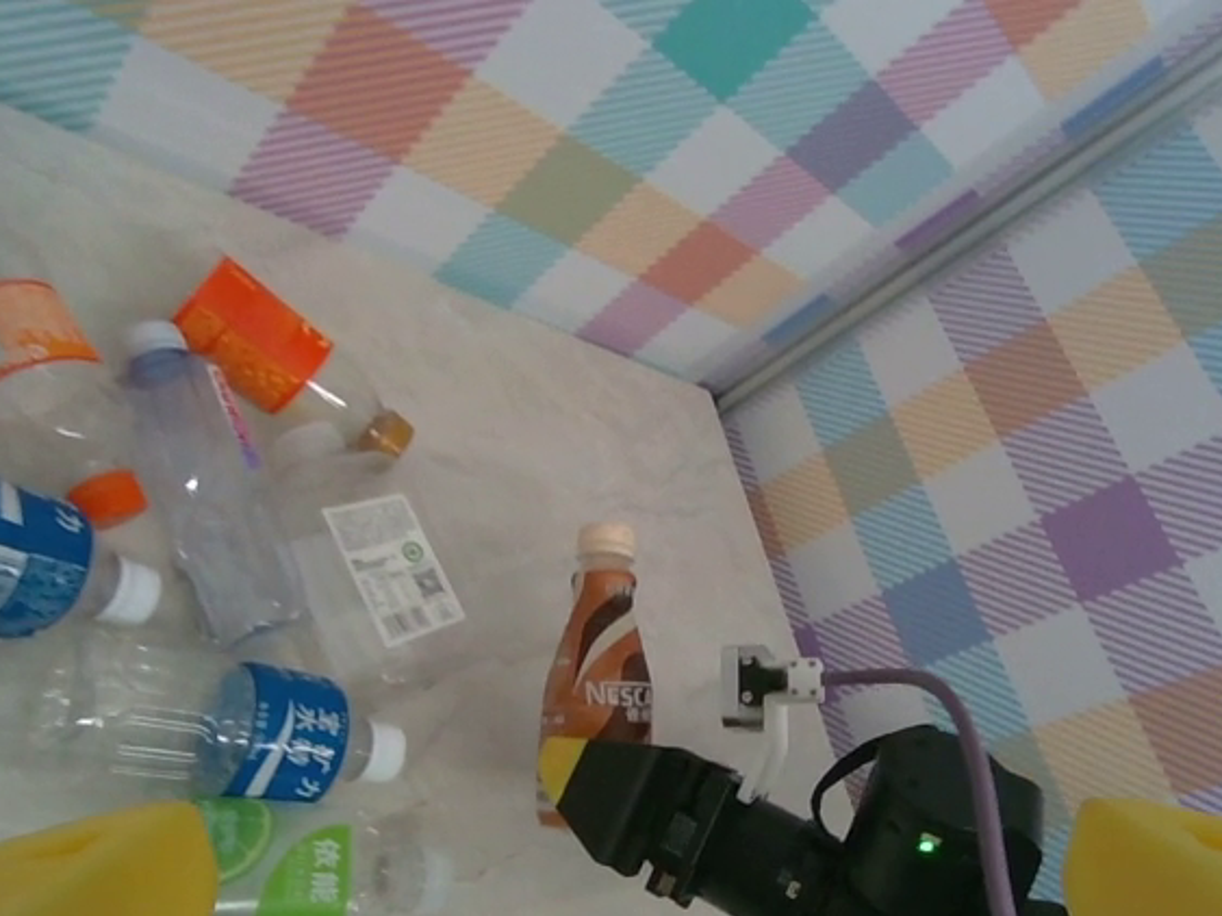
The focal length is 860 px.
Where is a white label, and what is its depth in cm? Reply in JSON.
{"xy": [383, 576], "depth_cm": 47.0}
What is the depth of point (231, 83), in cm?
52.2
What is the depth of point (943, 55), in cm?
66.4
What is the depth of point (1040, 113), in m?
0.756
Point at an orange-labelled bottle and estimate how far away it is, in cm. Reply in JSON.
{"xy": [252, 359], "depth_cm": 47.8}
